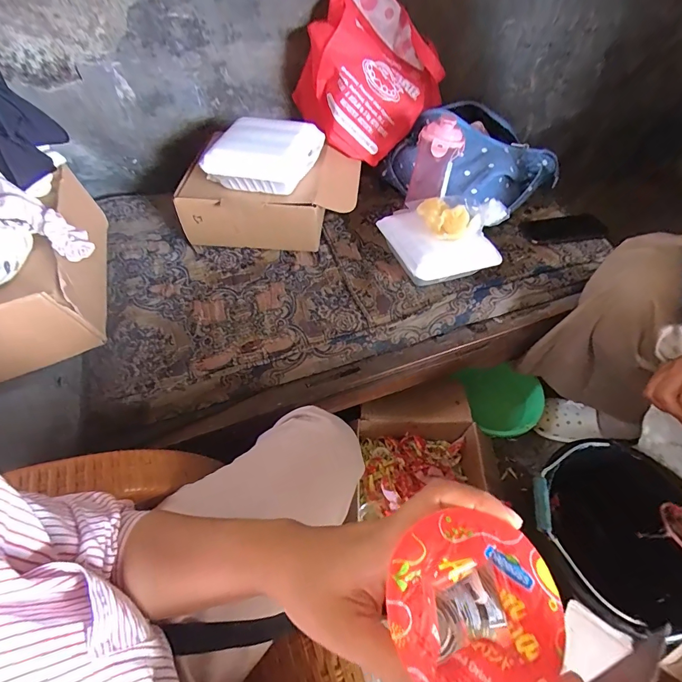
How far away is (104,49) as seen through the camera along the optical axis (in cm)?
70.2

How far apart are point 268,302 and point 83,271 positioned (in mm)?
283

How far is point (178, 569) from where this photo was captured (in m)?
0.251

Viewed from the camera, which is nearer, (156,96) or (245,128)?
(245,128)

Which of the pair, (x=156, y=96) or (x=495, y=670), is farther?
(x=156, y=96)

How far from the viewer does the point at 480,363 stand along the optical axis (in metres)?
0.791

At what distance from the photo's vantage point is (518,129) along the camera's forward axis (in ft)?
3.602

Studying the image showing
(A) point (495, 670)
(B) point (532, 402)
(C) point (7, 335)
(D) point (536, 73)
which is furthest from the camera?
(D) point (536, 73)

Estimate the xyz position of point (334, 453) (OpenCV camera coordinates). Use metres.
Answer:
(-0.008, 0.129, 0.441)

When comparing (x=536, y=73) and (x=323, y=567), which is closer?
(x=323, y=567)

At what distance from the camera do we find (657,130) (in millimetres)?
1264

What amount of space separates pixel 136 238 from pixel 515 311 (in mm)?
749

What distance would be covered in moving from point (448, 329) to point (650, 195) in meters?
1.300

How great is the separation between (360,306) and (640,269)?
0.430 meters

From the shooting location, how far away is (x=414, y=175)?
756 mm

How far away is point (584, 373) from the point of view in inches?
29.98

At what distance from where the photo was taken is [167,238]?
0.764m

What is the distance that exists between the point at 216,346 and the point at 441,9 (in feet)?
2.952

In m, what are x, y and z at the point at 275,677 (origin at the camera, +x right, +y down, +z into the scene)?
(-0.071, 0.362, 0.413)

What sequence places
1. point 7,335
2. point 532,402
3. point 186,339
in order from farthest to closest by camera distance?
point 532,402
point 186,339
point 7,335

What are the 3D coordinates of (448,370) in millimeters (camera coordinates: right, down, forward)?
(214, 59, 759)

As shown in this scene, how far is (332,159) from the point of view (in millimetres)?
753

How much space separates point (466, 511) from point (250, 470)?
32.6cm
